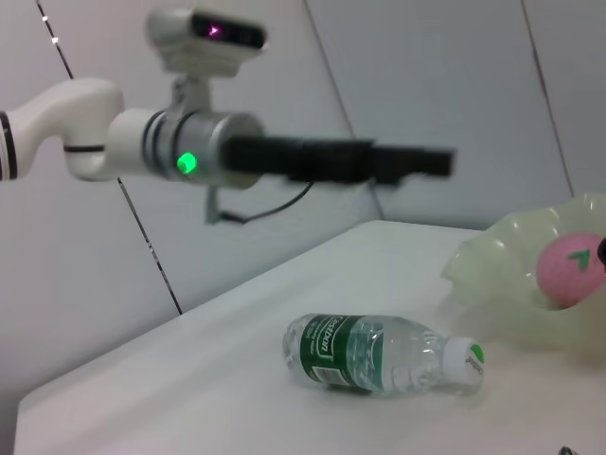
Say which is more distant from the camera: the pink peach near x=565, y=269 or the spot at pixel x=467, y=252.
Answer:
The spot at pixel x=467, y=252 is more distant.
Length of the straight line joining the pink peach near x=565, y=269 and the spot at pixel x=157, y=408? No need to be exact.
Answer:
41cm or so.
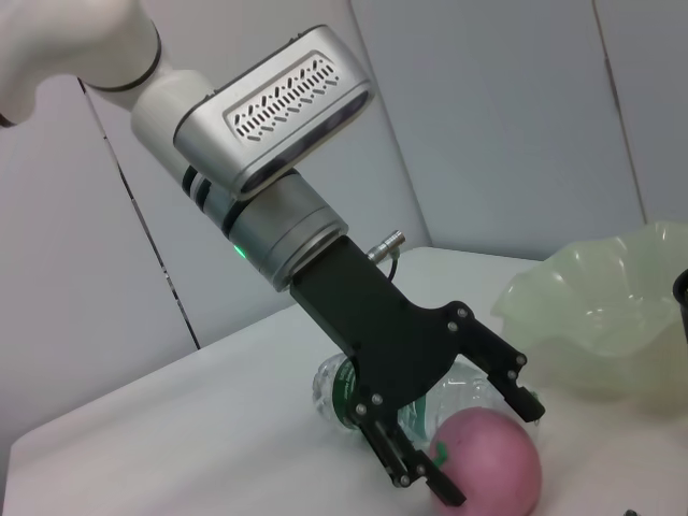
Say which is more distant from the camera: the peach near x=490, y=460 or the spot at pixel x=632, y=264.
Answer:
The spot at pixel x=632, y=264 is more distant.
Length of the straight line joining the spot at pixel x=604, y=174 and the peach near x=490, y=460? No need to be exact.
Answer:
39cm or so.
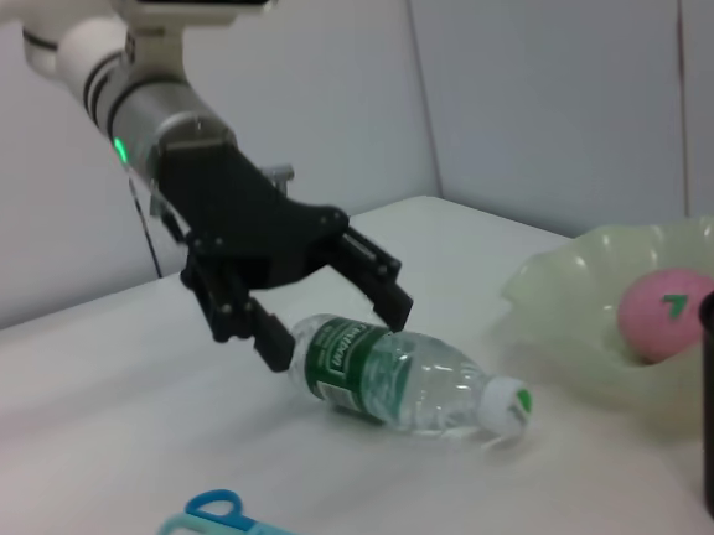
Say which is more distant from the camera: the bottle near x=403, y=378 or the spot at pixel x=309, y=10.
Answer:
The spot at pixel x=309, y=10 is more distant.
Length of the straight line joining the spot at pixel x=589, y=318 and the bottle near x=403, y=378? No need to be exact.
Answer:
17cm or so.
